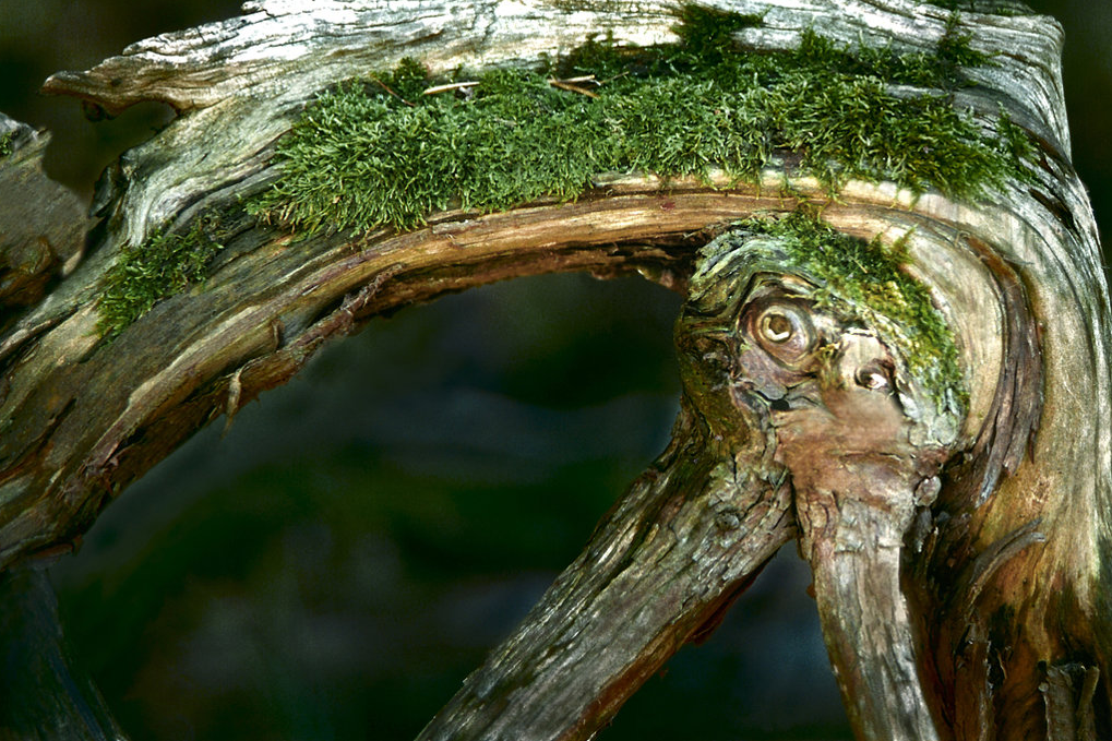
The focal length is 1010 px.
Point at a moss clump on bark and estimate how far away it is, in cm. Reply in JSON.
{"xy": [602, 132], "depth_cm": 34.8}
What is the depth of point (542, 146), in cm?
34.8
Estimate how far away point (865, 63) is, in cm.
36.3
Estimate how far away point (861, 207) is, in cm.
33.6
